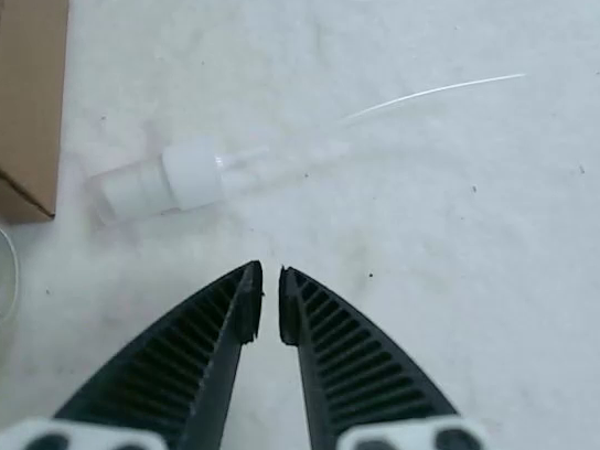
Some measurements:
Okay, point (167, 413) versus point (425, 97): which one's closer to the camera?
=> point (167, 413)
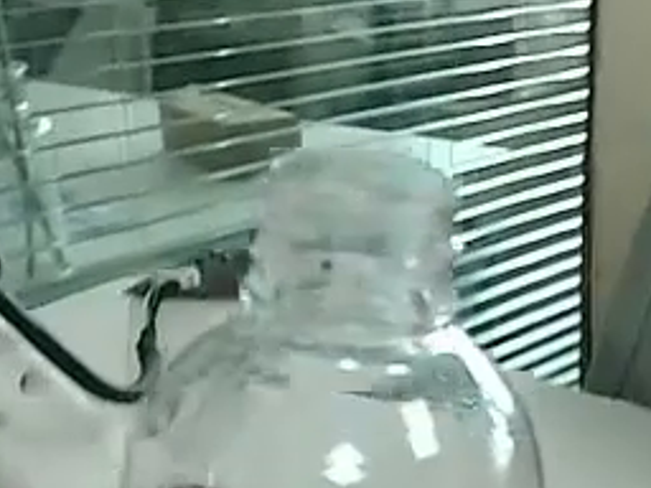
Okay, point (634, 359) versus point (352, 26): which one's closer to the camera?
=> point (634, 359)
